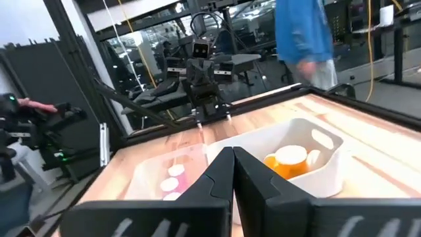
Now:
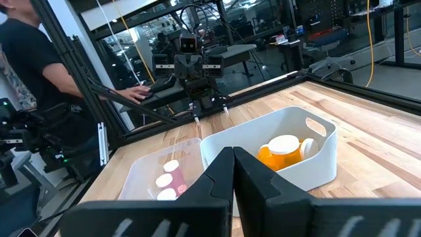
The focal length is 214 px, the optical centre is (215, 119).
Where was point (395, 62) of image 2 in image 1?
[393, 80]
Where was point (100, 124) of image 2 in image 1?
[103, 124]
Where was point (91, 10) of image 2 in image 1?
[98, 12]
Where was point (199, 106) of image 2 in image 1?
[203, 113]
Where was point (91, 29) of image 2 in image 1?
[96, 30]
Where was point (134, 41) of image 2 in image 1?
[137, 44]
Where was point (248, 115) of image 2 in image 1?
[252, 124]
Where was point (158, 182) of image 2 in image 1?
[162, 185]
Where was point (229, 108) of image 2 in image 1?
[232, 116]
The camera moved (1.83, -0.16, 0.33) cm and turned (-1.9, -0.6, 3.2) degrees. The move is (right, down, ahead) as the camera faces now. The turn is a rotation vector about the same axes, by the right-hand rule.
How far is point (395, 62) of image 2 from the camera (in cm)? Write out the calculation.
Match in image 1: (393, 80)
Lens distortion: small
With the camera's turn undone = (393, 80) rotated by (1.9, 0.6, -3.2) degrees = (395, 62)
Shift in x = 395 - 395 = 0 px, too small to triangulate
Depth by eye ≈ 302.0 cm
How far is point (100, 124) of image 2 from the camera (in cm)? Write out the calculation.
Match in image 1: (103, 124)
Lens distortion: small
With the camera's turn undone = (103, 124) rotated by (1.9, 0.6, -3.2) degrees = (106, 123)
Shift in x = 106 - 100 = 6 px, too small to triangulate
Depth by eye ≈ 72.8 cm
